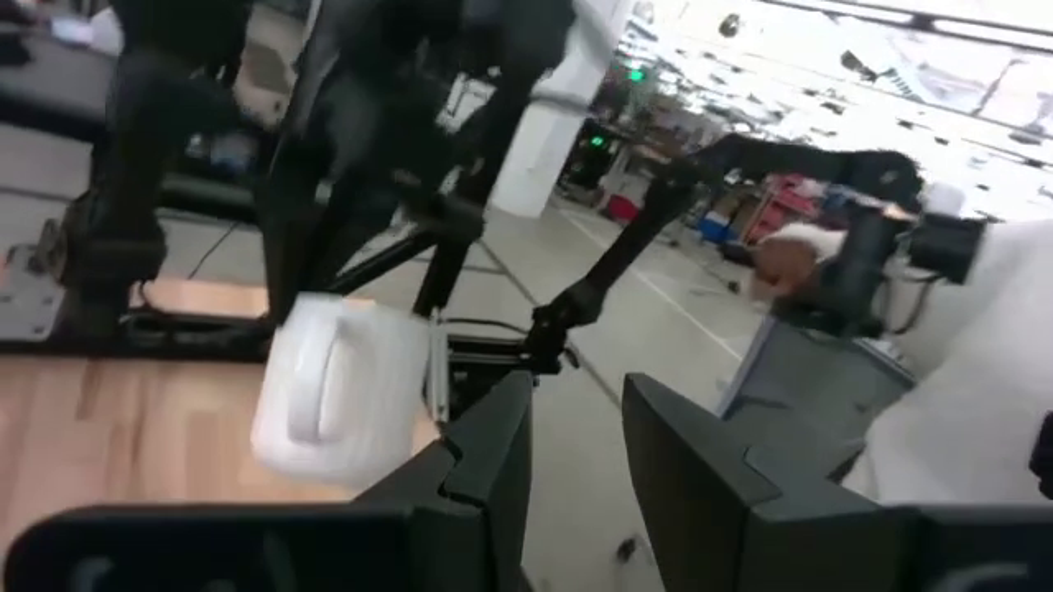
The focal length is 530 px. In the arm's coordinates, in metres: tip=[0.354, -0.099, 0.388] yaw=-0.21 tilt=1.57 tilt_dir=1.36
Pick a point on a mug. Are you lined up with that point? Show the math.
Mug: at (338, 400)
Going straight down, the gripper lands: below the image
Gap right in the image ≈ -0.071 m
Gap up in the image ≈ 0.145 m
Image right, in the arm's axes = (cos(yaw), sin(yaw)) = (cos(-0.21), sin(-0.21)) = (0.978, -0.208)
Image up, in the arm's axes = (-sin(yaw), cos(yaw)) = (0.208, 0.978)
Move = gap right · image right + gap up · image up = -0.071 · (0.978, -0.208) + 0.145 · (0.208, 0.978) = (-0.039, 0.157) m
Target = tip + move = (0.354, -0.099) + (-0.039, 0.157) = (0.315, 0.058) m
Length of the move = √((-0.039)² + 0.157²) = 0.162 m
Lined up (within 0.02 m)? 0.162 ≥ 0.02, so no
